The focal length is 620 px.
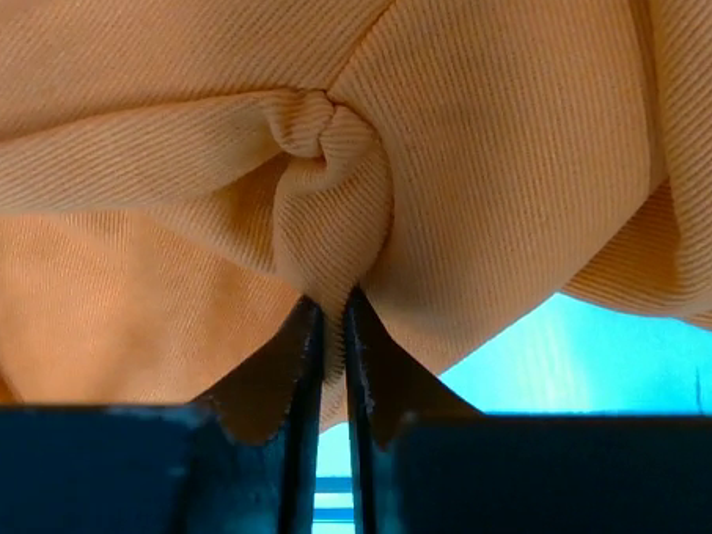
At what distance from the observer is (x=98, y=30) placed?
0.11m

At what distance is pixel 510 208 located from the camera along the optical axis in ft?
0.39

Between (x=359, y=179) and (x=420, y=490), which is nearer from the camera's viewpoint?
(x=420, y=490)

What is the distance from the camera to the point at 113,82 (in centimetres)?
11.3

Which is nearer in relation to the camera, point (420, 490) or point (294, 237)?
point (420, 490)

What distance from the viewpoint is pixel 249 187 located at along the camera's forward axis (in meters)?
0.13

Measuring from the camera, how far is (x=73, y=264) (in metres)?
0.18

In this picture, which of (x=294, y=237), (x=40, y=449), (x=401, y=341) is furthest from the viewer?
(x=401, y=341)

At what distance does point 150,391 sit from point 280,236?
0.322 feet

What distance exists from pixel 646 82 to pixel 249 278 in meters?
0.11

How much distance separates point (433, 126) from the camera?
11.4 centimetres

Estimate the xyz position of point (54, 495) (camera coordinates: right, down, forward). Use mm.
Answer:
(-15, 12, 32)

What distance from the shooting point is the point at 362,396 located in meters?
0.08

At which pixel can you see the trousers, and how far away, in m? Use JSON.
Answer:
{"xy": [153, 7], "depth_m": 0.107}

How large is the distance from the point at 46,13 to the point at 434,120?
0.08m

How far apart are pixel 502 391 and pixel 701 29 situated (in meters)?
0.13

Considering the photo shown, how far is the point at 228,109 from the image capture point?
0.363 feet

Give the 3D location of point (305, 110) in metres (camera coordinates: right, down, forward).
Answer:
(-0.009, -0.029, 0.112)
